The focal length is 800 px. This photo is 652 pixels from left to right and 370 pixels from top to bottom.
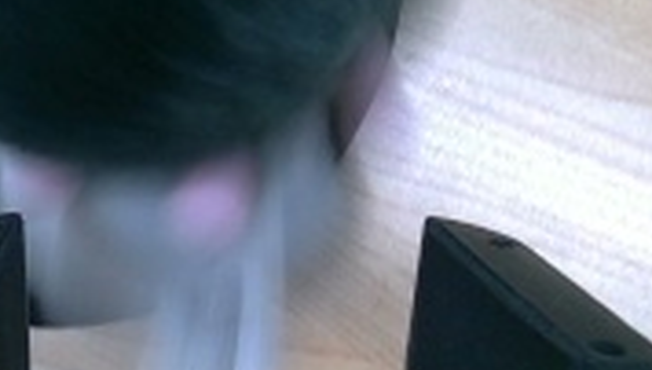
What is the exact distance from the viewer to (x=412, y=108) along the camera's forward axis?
0.693 ft

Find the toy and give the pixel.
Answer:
(152, 12)

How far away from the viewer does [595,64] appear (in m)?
0.219

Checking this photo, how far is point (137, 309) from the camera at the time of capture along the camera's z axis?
189mm

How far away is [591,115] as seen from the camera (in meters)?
0.216

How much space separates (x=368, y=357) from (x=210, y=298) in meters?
0.041

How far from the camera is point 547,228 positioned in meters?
0.209

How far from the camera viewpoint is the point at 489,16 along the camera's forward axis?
0.715 ft

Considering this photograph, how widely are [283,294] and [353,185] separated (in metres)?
0.033

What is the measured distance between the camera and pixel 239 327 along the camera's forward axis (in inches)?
7.70

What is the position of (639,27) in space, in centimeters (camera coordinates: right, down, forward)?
(7.5, -3.8, 22.2)

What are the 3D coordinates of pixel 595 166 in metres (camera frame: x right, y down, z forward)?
(0.064, -0.004, 0.214)

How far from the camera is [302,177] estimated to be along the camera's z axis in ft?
0.668

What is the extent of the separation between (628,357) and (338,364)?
126 mm

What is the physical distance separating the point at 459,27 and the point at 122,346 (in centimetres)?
11.7
